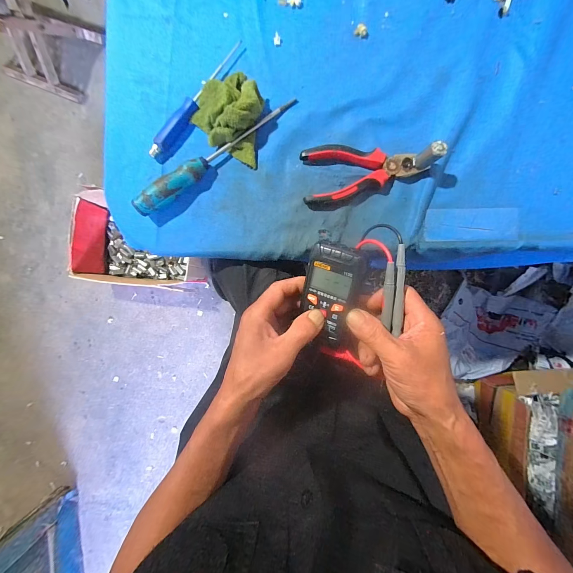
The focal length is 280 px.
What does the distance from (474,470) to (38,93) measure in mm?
1699

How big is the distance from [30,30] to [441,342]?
1493mm

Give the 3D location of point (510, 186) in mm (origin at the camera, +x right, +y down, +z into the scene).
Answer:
(281, -126, 355)

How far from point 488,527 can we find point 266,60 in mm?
580

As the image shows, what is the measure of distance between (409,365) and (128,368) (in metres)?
1.072

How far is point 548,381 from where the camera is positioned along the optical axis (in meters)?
0.737

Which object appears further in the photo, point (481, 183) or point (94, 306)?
point (94, 306)

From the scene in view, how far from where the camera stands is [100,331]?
3.412 ft

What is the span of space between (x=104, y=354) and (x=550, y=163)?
1298 millimetres

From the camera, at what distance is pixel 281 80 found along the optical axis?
380mm

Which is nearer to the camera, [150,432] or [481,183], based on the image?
[481,183]

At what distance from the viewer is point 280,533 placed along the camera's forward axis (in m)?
0.261

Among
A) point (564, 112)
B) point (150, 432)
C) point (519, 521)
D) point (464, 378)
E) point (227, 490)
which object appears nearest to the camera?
point (519, 521)

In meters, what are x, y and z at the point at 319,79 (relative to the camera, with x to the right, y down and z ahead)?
(0.044, -0.277, 0.377)

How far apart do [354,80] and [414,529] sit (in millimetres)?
511

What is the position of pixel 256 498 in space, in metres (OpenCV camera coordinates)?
(-0.031, 0.225, 0.299)

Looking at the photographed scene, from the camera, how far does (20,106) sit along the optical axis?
1069mm

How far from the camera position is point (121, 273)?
3.253 feet

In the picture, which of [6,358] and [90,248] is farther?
[6,358]

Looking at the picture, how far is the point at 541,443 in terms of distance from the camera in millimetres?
694

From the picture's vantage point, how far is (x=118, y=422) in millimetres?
1028

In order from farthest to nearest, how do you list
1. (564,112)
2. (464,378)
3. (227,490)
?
(464,378)
(564,112)
(227,490)

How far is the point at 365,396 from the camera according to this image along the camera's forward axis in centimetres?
36.7
